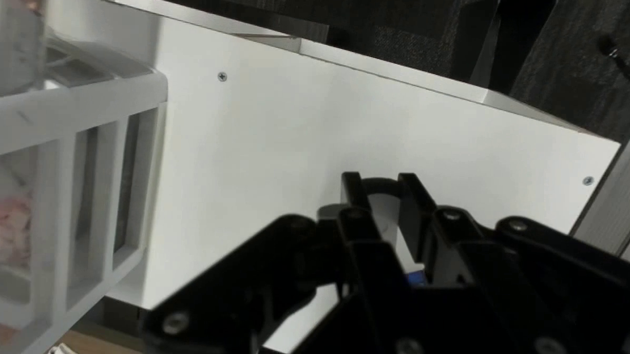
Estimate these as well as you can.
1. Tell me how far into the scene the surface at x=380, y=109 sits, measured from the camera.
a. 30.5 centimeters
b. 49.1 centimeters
a
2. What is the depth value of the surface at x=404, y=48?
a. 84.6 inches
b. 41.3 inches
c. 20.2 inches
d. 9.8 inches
b
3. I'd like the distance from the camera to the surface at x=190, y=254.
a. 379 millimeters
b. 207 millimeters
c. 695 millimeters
a
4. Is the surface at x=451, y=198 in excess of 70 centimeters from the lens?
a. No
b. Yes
a
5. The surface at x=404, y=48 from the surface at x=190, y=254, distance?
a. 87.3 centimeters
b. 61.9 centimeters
a
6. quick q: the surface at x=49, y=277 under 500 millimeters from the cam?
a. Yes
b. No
a
